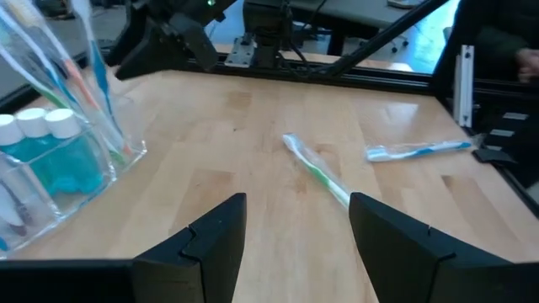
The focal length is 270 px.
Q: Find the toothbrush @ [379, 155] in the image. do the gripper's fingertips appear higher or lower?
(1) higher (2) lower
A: 2
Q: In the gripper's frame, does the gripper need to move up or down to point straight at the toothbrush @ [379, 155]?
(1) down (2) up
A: 1
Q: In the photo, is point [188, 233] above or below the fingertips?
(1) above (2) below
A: 2
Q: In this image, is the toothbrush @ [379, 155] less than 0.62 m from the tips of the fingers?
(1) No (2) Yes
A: 2
